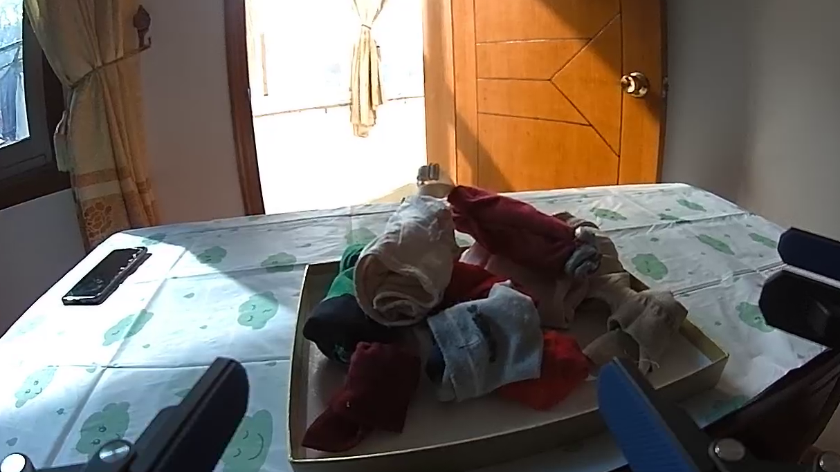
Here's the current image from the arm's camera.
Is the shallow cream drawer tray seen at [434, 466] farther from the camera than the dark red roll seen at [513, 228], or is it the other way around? The dark red roll
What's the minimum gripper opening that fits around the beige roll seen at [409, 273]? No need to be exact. Approximately 7 centimetres
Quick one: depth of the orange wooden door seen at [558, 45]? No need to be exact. Approximately 108 centimetres
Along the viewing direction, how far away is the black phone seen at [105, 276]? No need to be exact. Approximately 45 centimetres
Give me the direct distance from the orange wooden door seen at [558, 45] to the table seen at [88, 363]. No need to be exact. Approximately 125 centimetres
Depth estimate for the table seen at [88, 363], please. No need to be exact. Approximately 30 centimetres
